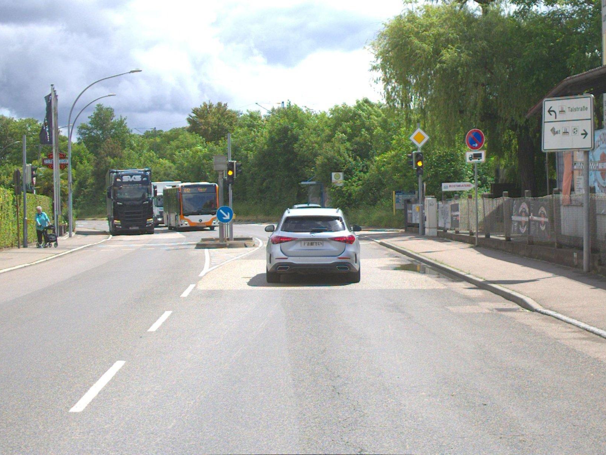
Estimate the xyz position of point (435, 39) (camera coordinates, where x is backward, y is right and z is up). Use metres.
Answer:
(-52.48, 5.36, 7.55)

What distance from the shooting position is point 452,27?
175 ft

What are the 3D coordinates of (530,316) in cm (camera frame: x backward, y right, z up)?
(-1836, 322, -125)

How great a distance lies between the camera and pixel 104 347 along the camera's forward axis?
46.1ft

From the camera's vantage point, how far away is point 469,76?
5253cm

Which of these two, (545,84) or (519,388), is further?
(545,84)

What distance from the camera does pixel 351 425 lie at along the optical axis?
30.0 ft

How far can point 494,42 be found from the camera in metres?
52.4

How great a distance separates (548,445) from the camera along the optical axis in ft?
27.7

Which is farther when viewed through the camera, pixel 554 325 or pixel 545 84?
pixel 545 84

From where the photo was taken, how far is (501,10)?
56.5 meters

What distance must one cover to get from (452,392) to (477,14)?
44987mm

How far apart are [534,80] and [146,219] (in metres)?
31.4

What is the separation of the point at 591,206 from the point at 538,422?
20.9 meters

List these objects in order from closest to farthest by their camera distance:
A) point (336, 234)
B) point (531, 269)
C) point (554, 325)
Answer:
point (554, 325), point (336, 234), point (531, 269)

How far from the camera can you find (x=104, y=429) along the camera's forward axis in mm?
8843

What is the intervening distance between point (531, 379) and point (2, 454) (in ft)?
17.7

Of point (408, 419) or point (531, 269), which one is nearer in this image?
point (408, 419)

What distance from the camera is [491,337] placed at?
51.0ft

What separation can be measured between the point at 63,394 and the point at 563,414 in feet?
13.2

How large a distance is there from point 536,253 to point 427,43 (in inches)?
892

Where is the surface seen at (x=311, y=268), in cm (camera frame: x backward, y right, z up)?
(-2367, 15, -74)

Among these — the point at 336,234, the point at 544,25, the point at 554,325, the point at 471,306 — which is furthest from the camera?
the point at 544,25
